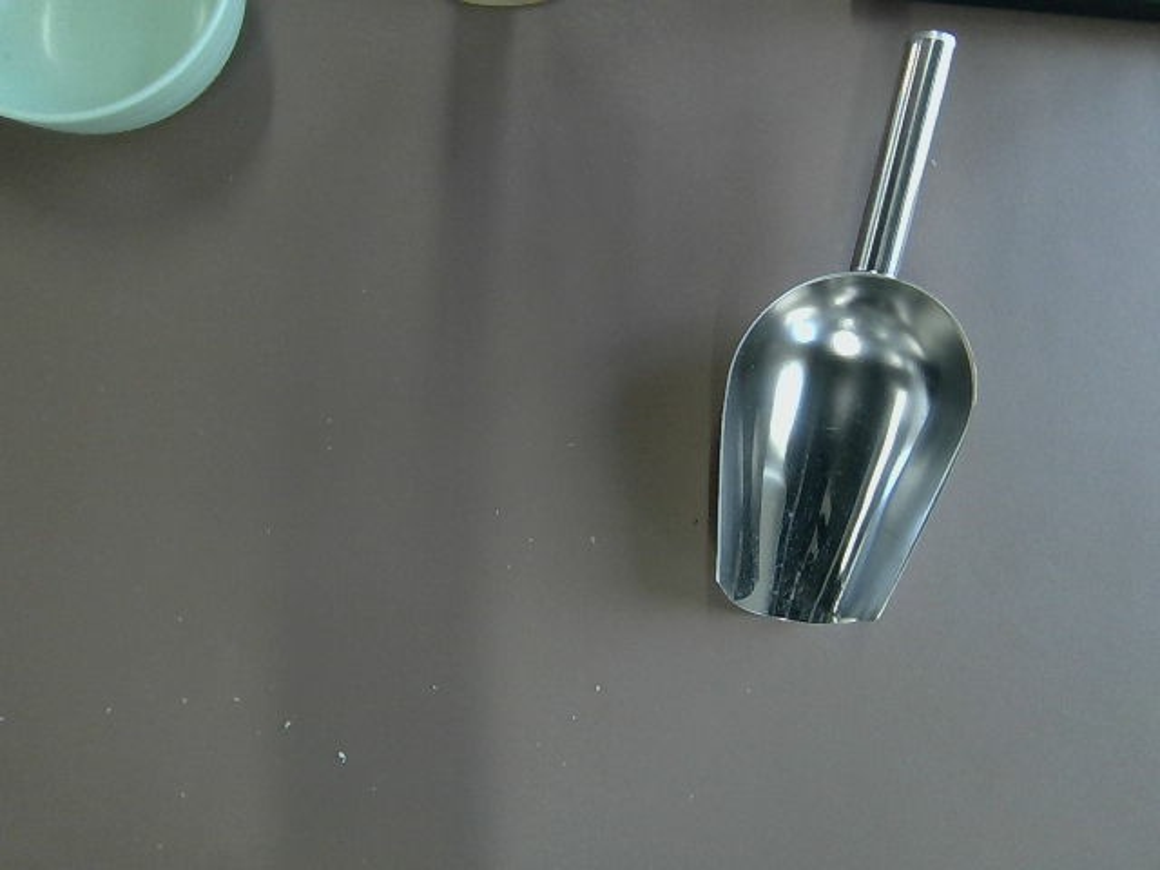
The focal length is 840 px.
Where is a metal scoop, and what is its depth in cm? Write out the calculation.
Location: (852, 372)
Edge pixels: (778, 299), (974, 364)
Span in pixels = sqrt((974 - 778)^2 + (364 - 299)^2) = 206 px
True span: about 7.9 cm
Distance = focal length * true span / span in pixels = 840 * 7.9 / 206 = 32.2 cm
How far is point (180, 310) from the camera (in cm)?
36.6
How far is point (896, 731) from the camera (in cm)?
36.2
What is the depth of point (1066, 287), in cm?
37.0
